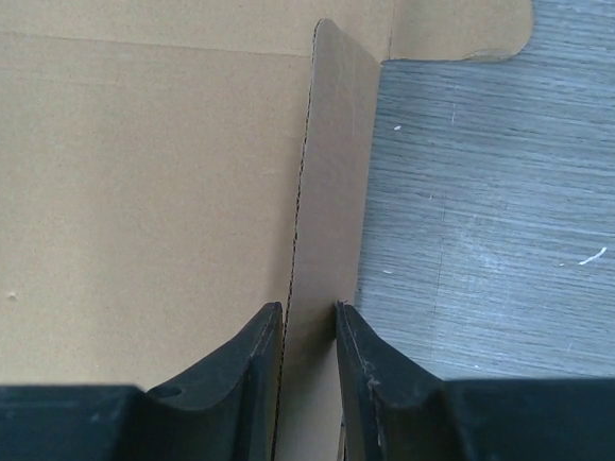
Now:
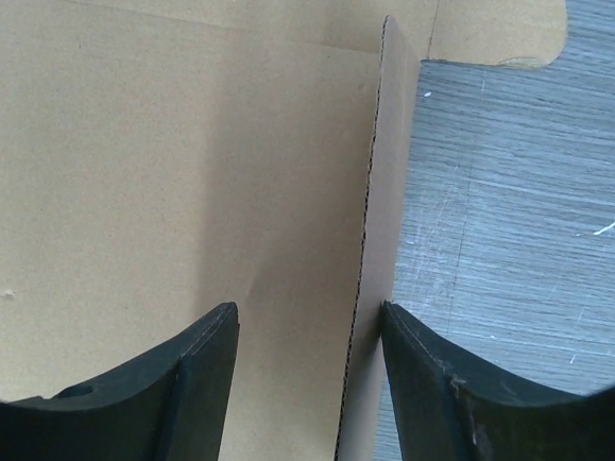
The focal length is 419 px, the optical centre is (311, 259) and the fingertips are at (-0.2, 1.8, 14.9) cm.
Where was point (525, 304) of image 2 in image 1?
[509, 334]
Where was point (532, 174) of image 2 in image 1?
[509, 204]
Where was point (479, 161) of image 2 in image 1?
[453, 192]
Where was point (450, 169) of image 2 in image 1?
[424, 200]
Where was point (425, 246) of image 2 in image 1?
[402, 276]
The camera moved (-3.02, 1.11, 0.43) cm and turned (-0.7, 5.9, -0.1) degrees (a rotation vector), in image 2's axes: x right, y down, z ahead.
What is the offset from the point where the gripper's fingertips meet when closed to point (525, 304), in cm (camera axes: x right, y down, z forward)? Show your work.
In image 1: (509, 334)
Lens distortion: small
With the camera's turn undone = (509, 334) rotated by (0.7, -5.9, 0.1) degrees = (458, 326)
Shift in x = 458 − 525 = -67 px
Pixels from centre = 458 − 311 = 147 px
Depth = (focal length × move right − pixels from centre × move ahead) / shift = (419 × (-3.02) − 147 × 0.43) / (-67) = (-1265.38 − 63.21) / (-67) = -1328.59 / (-67) = 19.8 cm
Right of the camera = (x − centre x) × depth / focal length = (525 − 311) × 19.8 / 419 = 10.1 cm
Down from the camera = (y − centre y) × depth / focal length = (304 − 259) × 19.8 / 419 = 2.1 cm
Offset = (right, down, depth) − fingertips = (10.1, 2.1, 19.8) − (-0.2, 1.8, 14.9) = (10.3, 0.3, 4.9) cm
Between the fingers? no
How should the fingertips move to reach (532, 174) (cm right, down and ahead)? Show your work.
In image 1: (509, 204)
Lens distortion: small
With the camera's turn undone = (509, 204) rotated by (0.7, -5.9, 0.1) degrees = (459, 201)
Shift in x = 459 − 532 = -73 px
Pixels from centre = 459 − 311 = 148 px
Depth = (focal length × move right − pixels from centre × move ahead) / shift = (419 × (-3.02) − 148 × 0.43) / (-73) = (-1265.38 − 63.64) / (-73) = -1329.02 / (-73) = 18.2 cm
Right of the camera = (x − centre x) × depth / focal length = (532 − 311) × 18.2 / 419 = 9.6 cm
Down from the camera = (y − centre y) × depth / focal length = (174 − 259) × 18.2 / 419 = -3.7 cm
Offset = (right, down, depth) − fingertips = (9.6, -3.7, 18.2) − (-0.2, 1.8, 14.9) = (9.8, -5.5, 3.3) cm
Between the fingers? no
